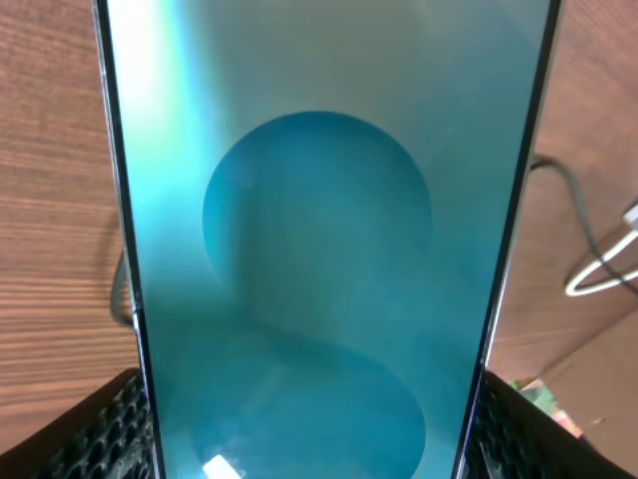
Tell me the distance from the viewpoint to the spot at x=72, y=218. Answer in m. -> Approximately 0.168 m.
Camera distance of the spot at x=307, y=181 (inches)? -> Roughly 3.0 in.
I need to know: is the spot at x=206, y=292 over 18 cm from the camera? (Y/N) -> N
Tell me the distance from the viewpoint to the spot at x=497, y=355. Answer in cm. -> I'd estimate 59.2 cm.
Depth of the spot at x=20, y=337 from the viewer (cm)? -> Estimated at 20.7 cm.
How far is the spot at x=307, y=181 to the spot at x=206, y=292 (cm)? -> It comes to 2.9 cm.
